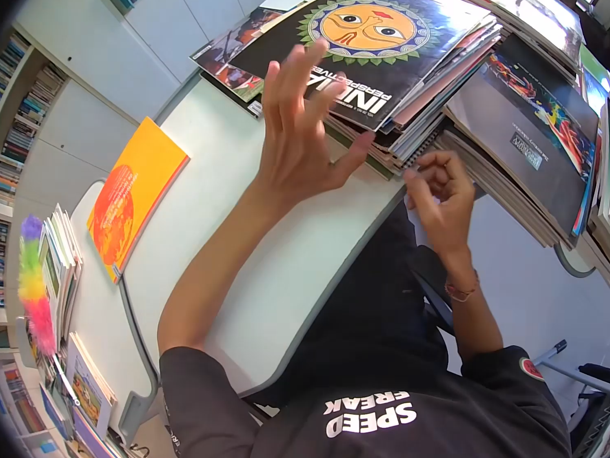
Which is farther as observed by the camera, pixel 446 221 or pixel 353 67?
pixel 446 221

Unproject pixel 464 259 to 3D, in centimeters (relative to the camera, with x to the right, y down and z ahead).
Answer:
(19.4, 3.9, 26.1)

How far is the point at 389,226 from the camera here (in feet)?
1.612

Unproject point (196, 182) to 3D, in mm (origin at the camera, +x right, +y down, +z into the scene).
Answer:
(-179, -74, 377)

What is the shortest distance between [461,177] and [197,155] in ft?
1.280

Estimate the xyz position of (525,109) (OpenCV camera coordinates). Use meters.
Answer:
(0.291, -0.165, 0.208)

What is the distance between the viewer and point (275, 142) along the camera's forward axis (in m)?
0.233

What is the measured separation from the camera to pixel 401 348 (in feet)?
1.578

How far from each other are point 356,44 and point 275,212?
212 mm

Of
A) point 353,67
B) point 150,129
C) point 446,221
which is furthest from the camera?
point 150,129

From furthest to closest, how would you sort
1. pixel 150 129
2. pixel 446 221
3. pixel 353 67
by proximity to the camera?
1. pixel 150 129
2. pixel 446 221
3. pixel 353 67

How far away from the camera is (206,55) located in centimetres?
41.7

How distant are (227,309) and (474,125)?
404mm

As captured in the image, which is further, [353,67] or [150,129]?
[150,129]

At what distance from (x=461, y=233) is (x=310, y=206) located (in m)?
0.194

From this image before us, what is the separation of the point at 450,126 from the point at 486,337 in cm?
31.5

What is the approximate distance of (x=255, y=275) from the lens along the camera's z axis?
1.110 ft

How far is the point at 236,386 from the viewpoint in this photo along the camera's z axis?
306 mm

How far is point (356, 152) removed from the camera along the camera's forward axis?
23.6 cm

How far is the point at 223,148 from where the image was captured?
372 millimetres

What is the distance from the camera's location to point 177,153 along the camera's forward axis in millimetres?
391

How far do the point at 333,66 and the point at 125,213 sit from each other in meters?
0.448
